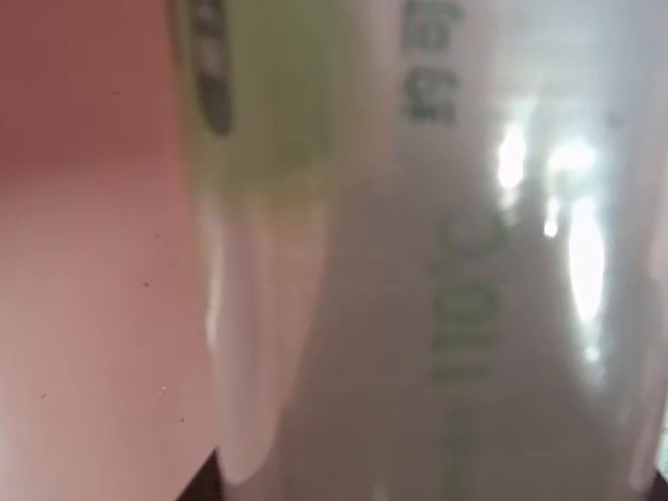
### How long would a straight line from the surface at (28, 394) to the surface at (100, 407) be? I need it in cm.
1.6 centimeters.

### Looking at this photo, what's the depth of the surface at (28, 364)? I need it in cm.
14.9 centimeters.

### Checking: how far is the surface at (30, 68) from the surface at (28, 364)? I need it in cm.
5.7 centimeters.

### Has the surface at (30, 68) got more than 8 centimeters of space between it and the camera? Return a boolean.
True

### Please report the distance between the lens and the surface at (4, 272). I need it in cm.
14.0 centimeters.

